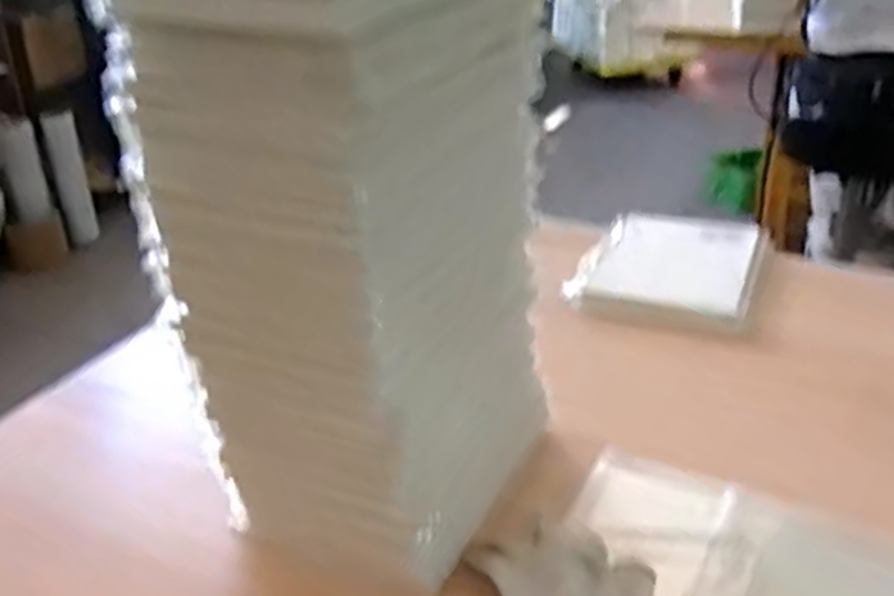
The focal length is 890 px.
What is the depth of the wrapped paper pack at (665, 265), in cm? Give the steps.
Edges: (576, 265), (756, 287)
True size ≈ 25.0 cm
Size in pixels = √((756 − 576)² + (287 − 265)²) = 181 px
Depth = focal length × true size / size in pixels = 890 × 25.0 / 181 = 122.9 cm
